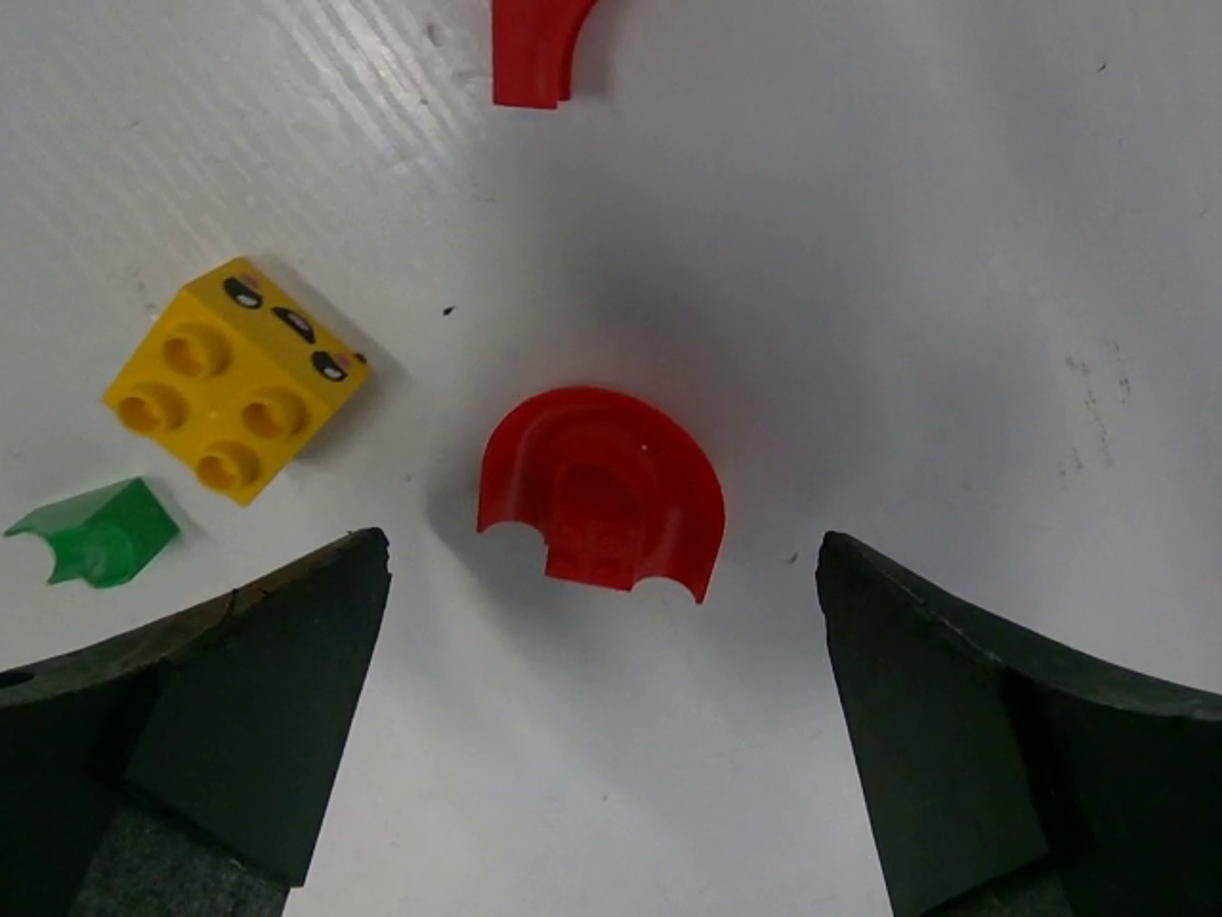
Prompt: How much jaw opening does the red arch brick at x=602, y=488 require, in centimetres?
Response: 4.8

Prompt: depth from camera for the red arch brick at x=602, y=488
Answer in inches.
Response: 5.5

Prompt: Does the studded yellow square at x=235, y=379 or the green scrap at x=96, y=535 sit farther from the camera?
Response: green scrap

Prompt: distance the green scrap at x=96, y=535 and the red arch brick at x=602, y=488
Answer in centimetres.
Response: 11.0

